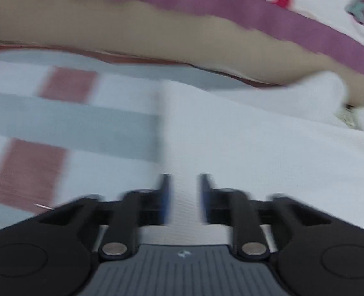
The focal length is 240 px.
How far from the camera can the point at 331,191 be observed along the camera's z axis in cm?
21.5

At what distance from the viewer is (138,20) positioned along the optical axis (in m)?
0.277

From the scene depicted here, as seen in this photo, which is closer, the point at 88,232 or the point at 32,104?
the point at 88,232

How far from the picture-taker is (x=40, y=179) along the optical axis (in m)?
0.178

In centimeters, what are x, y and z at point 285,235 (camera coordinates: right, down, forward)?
(3.5, 3.1, 7.2)

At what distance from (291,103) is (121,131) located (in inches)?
8.92

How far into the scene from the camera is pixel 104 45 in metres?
0.304

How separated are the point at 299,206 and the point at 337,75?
36.9 cm

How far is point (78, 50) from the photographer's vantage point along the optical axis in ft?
0.986

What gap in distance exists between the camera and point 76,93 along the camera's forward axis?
0.249m

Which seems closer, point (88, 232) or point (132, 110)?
point (88, 232)

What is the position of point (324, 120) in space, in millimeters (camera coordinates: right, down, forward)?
(202, -34, 289)

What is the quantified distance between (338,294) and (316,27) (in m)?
0.353

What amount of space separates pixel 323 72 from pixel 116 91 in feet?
1.047

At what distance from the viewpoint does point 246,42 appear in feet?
0.989

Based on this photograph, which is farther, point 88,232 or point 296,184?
point 296,184

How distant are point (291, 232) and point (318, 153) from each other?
8.39 inches

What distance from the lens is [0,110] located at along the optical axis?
205 mm

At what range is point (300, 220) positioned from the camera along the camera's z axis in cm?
8.0

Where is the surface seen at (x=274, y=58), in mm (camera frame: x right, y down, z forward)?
(142, -133, 320)

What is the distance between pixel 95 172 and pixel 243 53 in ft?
0.848

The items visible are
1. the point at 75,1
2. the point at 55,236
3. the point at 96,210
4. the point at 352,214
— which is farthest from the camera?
the point at 75,1

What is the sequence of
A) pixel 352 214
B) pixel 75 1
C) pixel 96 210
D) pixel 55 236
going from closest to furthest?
pixel 55 236
pixel 96 210
pixel 352 214
pixel 75 1
